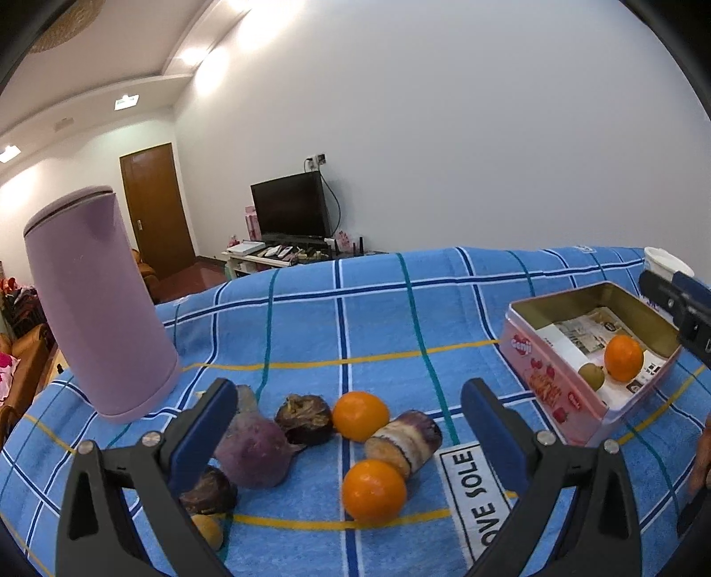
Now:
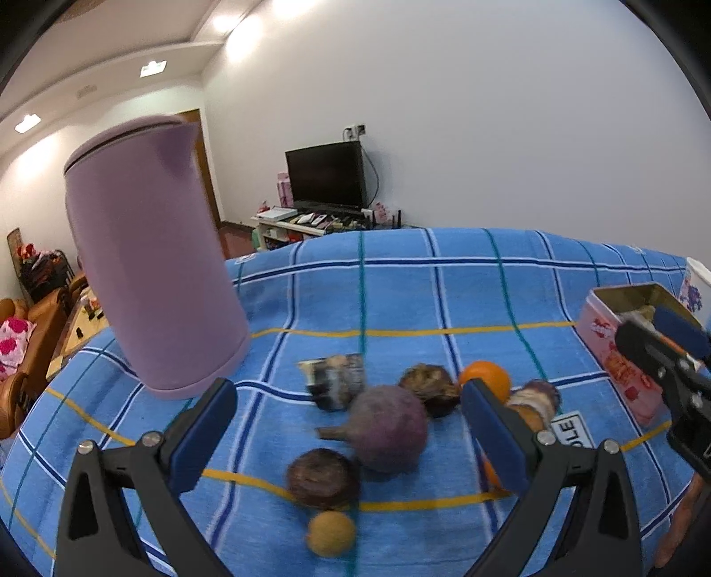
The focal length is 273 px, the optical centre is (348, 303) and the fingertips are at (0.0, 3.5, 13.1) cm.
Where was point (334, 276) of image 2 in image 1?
[247, 314]
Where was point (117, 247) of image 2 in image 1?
[66, 300]
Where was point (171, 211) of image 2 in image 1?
[101, 270]
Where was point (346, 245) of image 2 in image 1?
[260, 284]
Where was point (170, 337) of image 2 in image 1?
[109, 371]
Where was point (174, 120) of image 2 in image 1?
[106, 188]
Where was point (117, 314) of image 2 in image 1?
[71, 353]
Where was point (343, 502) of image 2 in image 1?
[211, 509]
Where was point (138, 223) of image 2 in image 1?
[79, 280]
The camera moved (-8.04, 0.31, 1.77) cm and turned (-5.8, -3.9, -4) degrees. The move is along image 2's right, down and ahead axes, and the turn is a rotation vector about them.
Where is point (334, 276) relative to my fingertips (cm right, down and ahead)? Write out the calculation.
Same point in image 1: (247, 314)
Lens distortion: too large to triangulate
Depth by eye ≈ 28.7 cm
Right of the camera = (x - centre x) × depth / focal length = (334 - 348) × 28.7 / 273 = -1.5 cm
Down from the camera = (y - centre y) × depth / focal length = (276 - 303) × 28.7 / 273 = -2.8 cm
From the fingertips = (right, down, depth) - fingertips = (-1.5, -2.8, 28.7) - (0.0, 3.5, 13.1) = (-1.5, -6.3, 15.6) cm
Between the fingers? no
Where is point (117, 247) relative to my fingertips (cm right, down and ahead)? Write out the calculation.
Same point in image 1: (66, 300)
Lens distortion: too large to triangulate
Depth by eye ≈ 13.6 cm
Right of the camera ≈ -16.1 cm
Down from the camera ≈ -3.9 cm
From the fingertips = (right, down, depth) - fingertips = (-16.1, -3.9, 13.6) - (0.0, 3.5, 13.1) = (-16.1, -7.4, 0.5) cm
Between the fingers? no
